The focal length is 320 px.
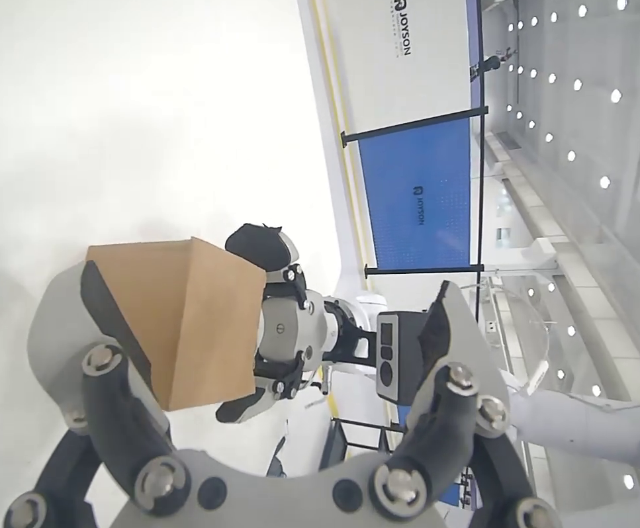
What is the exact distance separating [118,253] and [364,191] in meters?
3.169

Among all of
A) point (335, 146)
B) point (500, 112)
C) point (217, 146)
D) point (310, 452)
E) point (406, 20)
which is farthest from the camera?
point (500, 112)

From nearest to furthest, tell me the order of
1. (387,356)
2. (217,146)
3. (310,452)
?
(387,356), (217,146), (310,452)

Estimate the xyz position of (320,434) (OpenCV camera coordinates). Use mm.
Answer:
(8, 1215, 2232)

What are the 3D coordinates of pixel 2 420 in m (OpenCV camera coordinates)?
(-0.149, 0.074, 0.123)

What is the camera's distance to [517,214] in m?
5.822

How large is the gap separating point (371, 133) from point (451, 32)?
2.959 ft

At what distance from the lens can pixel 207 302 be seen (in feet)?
0.499

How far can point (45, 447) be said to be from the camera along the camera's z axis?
0.141m

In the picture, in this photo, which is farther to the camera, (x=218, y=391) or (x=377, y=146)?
(x=377, y=146)

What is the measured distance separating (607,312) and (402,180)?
4300 mm

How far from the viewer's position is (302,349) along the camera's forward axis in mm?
265

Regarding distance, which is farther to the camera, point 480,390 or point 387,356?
point 387,356

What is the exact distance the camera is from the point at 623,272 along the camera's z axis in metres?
4.786

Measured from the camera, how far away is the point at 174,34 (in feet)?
0.784

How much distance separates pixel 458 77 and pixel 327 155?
3.727 ft

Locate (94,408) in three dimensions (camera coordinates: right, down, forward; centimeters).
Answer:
(-4.7, 3.1, 6.0)

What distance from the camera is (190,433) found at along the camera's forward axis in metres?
0.250

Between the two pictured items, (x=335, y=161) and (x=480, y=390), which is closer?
(x=480, y=390)

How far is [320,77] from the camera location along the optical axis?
8.415ft

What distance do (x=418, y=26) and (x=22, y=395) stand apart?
3033 mm

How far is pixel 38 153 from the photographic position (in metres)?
0.143

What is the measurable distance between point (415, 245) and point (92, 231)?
132.59 inches
